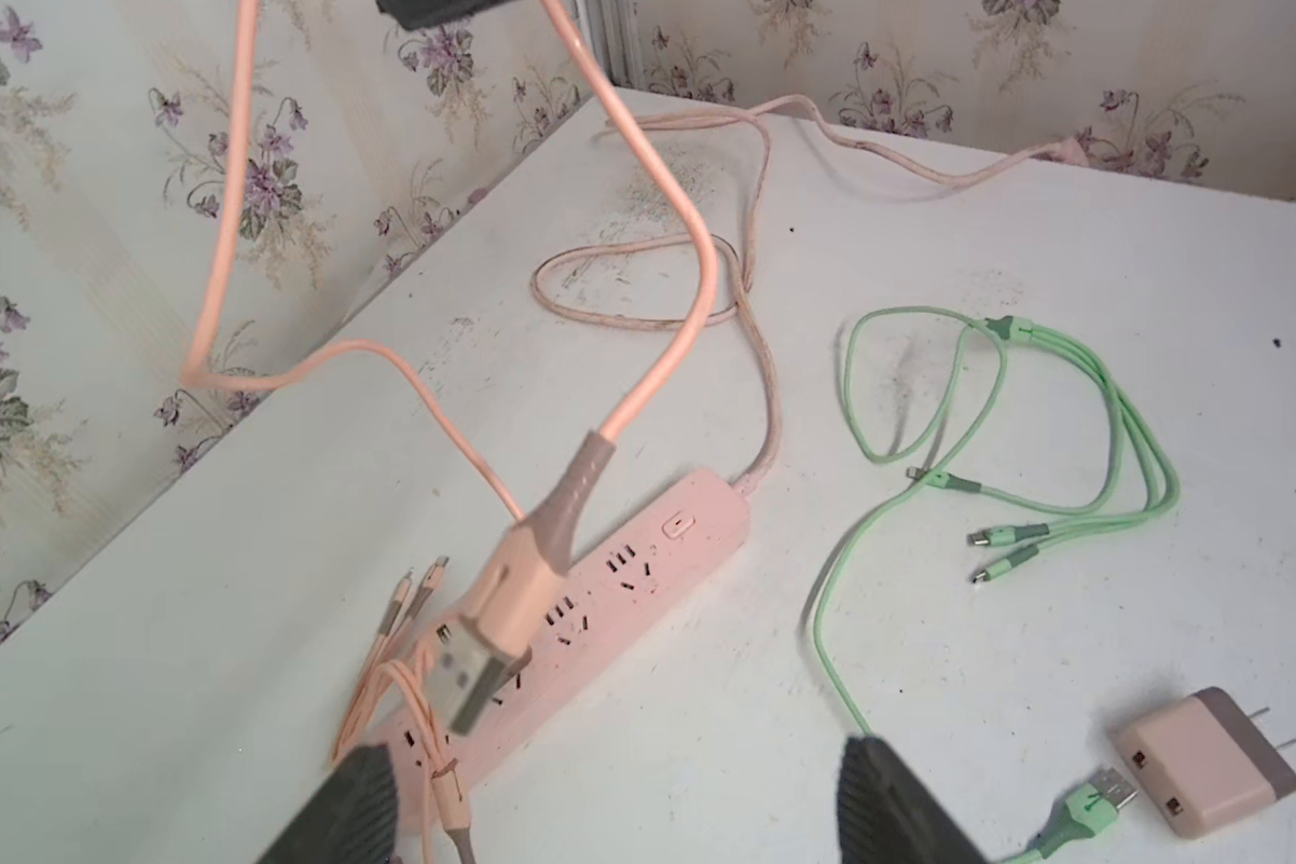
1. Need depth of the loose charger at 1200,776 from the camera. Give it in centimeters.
29.4 cm
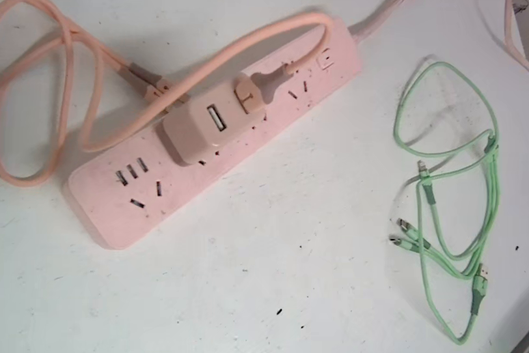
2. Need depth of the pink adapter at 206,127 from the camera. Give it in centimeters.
20.8 cm
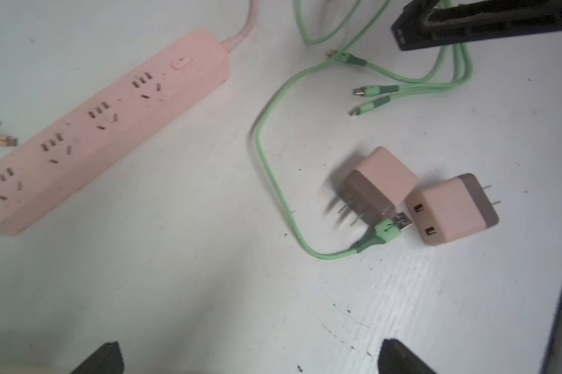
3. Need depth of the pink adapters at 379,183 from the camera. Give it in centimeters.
20.9 cm
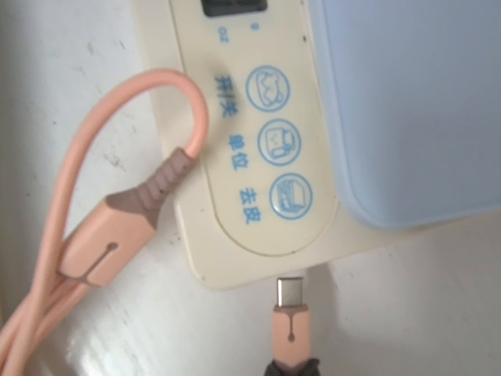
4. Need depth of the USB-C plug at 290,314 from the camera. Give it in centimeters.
8.5 cm
